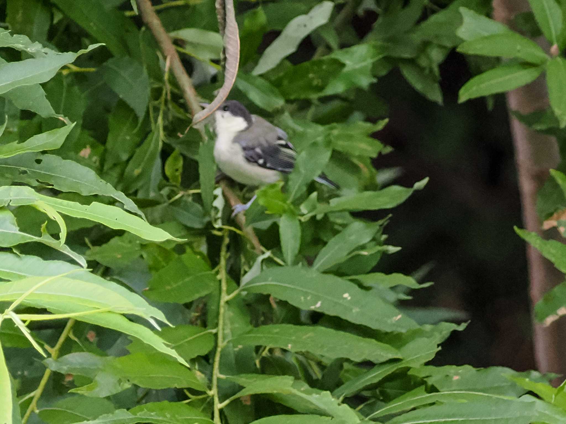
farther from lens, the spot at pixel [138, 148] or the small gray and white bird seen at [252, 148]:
small gray and white bird seen at [252, 148]
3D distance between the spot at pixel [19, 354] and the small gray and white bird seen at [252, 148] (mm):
295
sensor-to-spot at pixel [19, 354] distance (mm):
536
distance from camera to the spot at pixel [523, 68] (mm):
610
